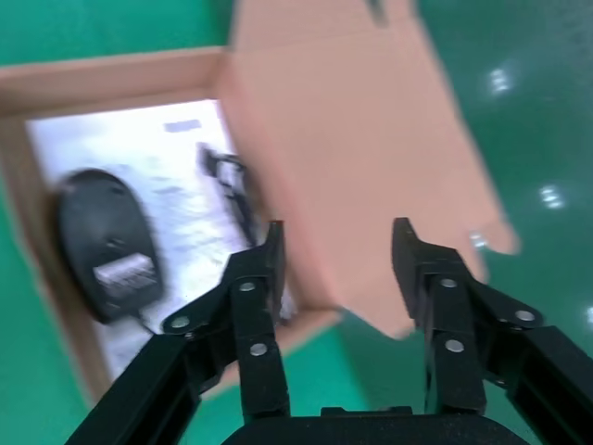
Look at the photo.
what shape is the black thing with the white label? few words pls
rounded, elongated oval

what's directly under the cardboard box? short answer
a green surface

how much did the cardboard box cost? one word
unknown

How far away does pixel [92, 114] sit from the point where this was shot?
The camera sees pixel [92, 114] at a depth of 324 mm.

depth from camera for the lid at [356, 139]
The estimated depth of the lid at [356, 139] from the camera is 367 mm.

